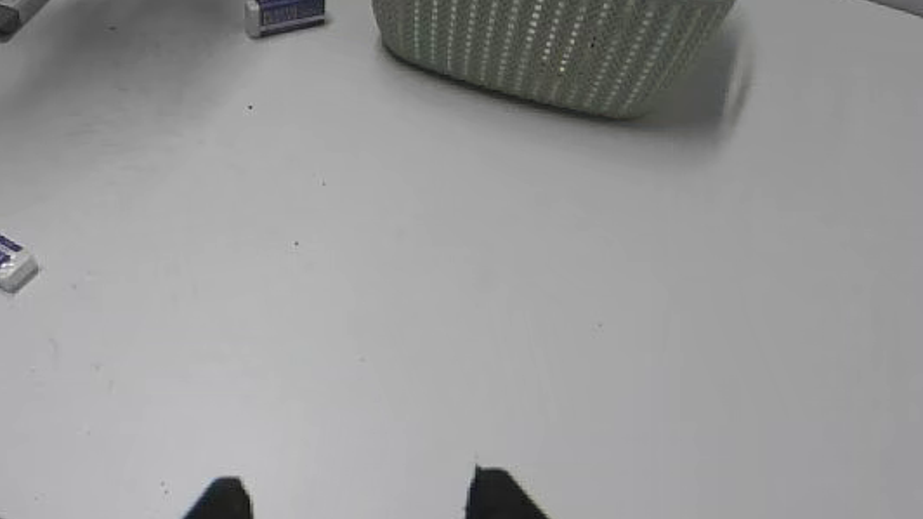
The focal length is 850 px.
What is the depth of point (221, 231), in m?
0.438
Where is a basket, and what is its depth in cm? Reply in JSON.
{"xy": [597, 45], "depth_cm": 45.4}
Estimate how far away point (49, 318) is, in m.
0.402
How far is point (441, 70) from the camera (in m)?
0.507
